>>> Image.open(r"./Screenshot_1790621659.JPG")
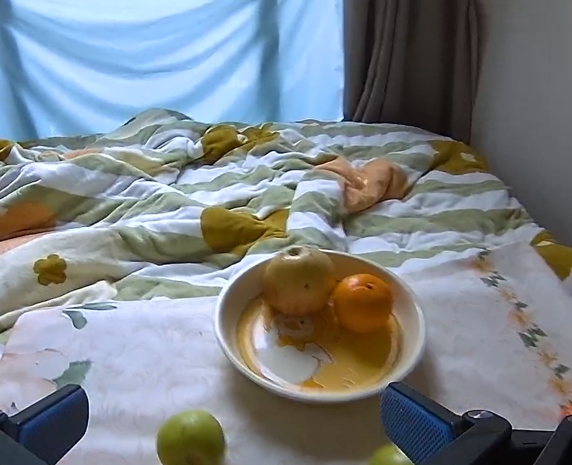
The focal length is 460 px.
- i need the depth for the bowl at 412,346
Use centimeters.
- ~38.9 cm
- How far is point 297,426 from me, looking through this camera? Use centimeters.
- ~34.4 cm
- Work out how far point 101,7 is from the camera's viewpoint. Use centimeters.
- ~130.2 cm
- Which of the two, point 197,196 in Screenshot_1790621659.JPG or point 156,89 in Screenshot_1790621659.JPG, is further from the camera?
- point 156,89 in Screenshot_1790621659.JPG
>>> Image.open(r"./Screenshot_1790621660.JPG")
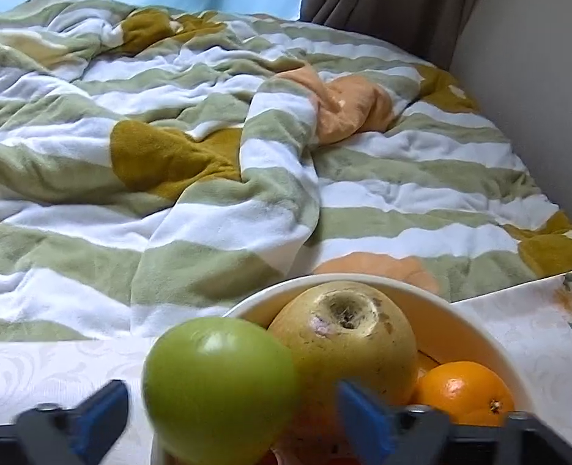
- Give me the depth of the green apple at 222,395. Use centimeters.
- ~12.8 cm
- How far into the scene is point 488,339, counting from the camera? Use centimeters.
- ~22.3 cm
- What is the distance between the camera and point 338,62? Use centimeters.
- ~93.5 cm
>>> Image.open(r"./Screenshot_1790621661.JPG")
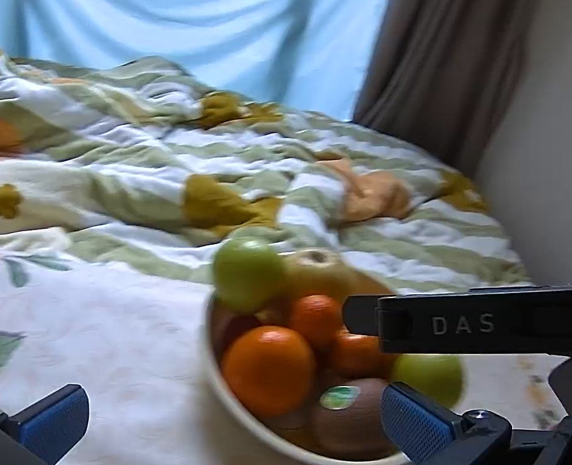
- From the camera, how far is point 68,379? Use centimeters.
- ~26.2 cm
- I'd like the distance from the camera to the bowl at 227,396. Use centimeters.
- ~25.3 cm
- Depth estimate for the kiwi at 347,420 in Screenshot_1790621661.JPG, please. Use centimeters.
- ~25.8 cm
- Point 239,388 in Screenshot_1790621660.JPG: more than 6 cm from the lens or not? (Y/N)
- Y
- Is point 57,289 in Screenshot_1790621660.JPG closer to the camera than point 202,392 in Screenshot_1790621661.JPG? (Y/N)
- N
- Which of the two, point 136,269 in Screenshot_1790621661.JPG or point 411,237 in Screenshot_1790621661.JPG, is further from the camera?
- point 411,237 in Screenshot_1790621661.JPG
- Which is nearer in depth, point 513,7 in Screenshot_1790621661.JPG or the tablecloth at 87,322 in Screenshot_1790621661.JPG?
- the tablecloth at 87,322 in Screenshot_1790621661.JPG
